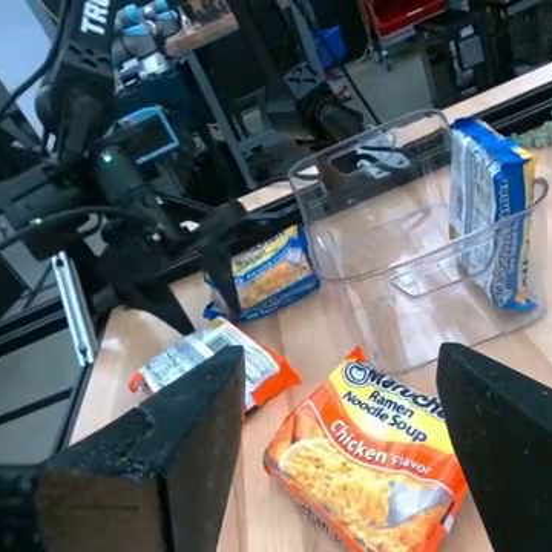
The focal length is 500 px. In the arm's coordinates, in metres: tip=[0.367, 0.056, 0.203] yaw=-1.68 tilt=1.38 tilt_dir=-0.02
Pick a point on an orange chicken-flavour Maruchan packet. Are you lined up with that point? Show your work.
Orange chicken-flavour Maruchan packet: at (359, 457)
Going straight down, the gripper lands: below the picture
Offset right in the picture ≈ -0.049 m
Offset up in the picture ≈ 0.114 m
Picture right, in the arm's axes = (cos(yaw), sin(yaw)) = (cos(-1.68), sin(-1.68)) = (-0.109, -0.994)
Picture up, in the arm's axes = (-sin(yaw), cos(yaw)) = (0.994, -0.109)
Move = offset right · picture right + offset up · picture up = -0.049 · (-0.109, -0.994) + 0.114 · (0.994, -0.109) = (0.119, 0.036) m
Goal = tip + move = (0.367, 0.056) + (0.119, 0.036) = (0.486, 0.092) m
Distance to move = √(0.119² + 0.036²) = 0.124 m
Lined up (within 0.02 m)? 0.124 ≥ 0.02, so no
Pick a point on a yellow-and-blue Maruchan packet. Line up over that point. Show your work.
Yellow-and-blue Maruchan packet: at (492, 161)
Going straight down, the gripper lands: below the picture
Offset right in the picture ≈ 0.098 m
Offset up in the picture ≈ 0.248 m
Picture right, in the arm's axes = (cos(yaw), sin(yaw)) = (cos(-1.68), sin(-1.68)) = (-0.109, -0.994)
Picture up, in the arm's axes = (-sin(yaw), cos(yaw)) = (0.994, -0.109)
Move = offset right · picture right + offset up · picture up = 0.098 · (-0.109, -0.994) + 0.248 · (0.994, -0.109) = (0.236, -0.124) m
Goal = tip + move = (0.367, 0.056) + (0.236, -0.124) = (0.603, -0.068) m
Distance to move = √(0.236² + (-0.124)²) = 0.267 m
Lined up before the move (within 0.02 m)? 0.267 ≥ 0.02, so no
